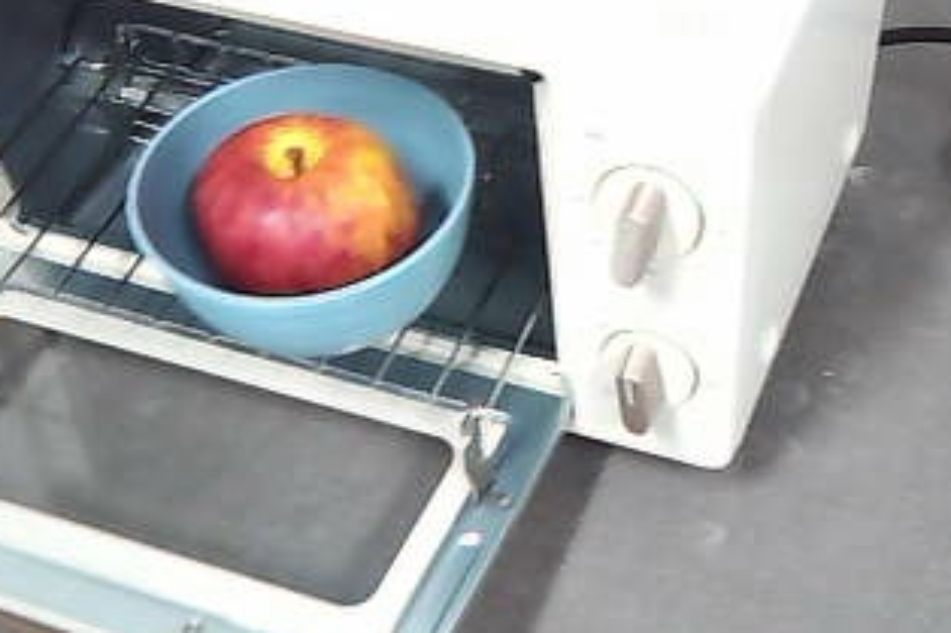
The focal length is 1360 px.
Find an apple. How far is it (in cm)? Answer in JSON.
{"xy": [301, 201], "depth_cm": 44.9}
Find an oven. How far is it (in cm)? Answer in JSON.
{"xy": [622, 261], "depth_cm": 42.7}
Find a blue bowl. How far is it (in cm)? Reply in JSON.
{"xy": [334, 322], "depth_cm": 44.2}
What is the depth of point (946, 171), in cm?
65.9
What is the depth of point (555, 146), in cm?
42.3
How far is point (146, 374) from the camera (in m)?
0.616
